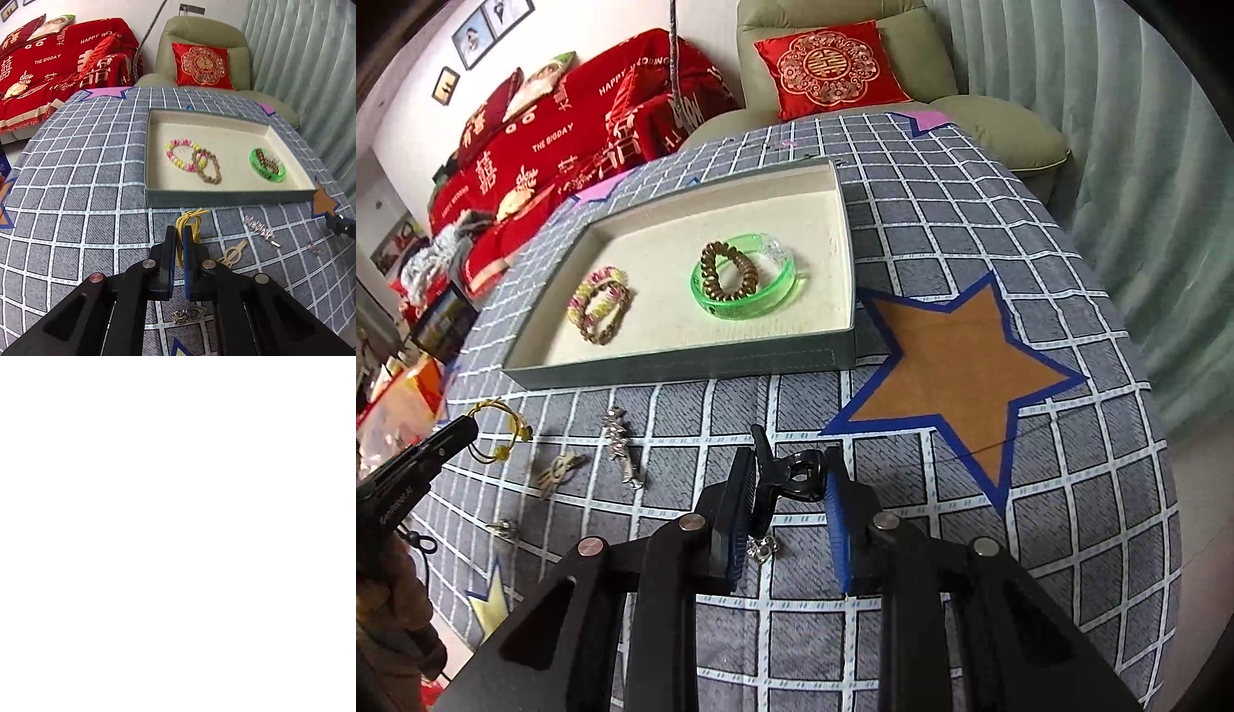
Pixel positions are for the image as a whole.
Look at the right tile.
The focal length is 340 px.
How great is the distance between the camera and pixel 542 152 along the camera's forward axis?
114.0cm

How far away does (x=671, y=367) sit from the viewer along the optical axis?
0.633ft

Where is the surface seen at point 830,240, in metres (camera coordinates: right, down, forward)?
(0.035, -0.107, 0.252)

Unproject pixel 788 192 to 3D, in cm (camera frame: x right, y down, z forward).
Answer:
(0.2, -17.9, 29.9)

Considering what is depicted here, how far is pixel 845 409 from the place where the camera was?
0.577 feet

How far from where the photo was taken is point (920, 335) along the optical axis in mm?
190

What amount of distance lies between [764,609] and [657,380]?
0.152 m

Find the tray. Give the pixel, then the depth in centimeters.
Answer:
(685, 368), 19.4 centimeters

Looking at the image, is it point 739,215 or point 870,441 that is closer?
point 870,441

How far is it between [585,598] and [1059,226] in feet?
1.261

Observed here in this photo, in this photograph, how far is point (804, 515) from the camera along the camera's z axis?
0.152 meters

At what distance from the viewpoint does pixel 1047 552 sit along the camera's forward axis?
11.0cm

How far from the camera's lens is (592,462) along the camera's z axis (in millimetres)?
193

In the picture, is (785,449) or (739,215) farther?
(739,215)

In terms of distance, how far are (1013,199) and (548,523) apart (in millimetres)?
481

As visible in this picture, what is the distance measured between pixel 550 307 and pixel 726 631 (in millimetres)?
322

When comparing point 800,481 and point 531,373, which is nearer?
point 800,481

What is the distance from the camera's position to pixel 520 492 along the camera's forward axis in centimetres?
19.2

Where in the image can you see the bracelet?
[499,430]
